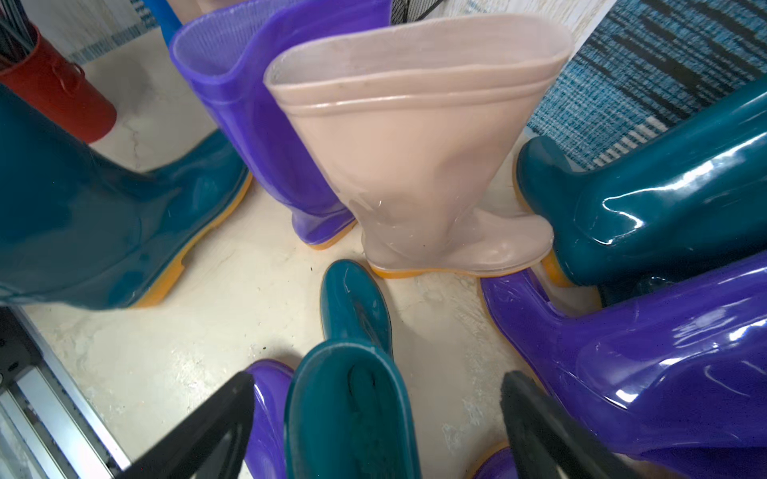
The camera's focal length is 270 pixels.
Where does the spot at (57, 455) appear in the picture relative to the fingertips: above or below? below
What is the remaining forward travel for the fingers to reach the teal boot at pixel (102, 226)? approx. 6.6 inches
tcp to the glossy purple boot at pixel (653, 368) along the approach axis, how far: approx. 4.8 inches
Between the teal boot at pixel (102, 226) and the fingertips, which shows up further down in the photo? the fingertips
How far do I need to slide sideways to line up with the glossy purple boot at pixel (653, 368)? right: 10.5 inches
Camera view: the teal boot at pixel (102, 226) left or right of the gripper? left
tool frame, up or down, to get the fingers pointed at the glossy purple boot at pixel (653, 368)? down
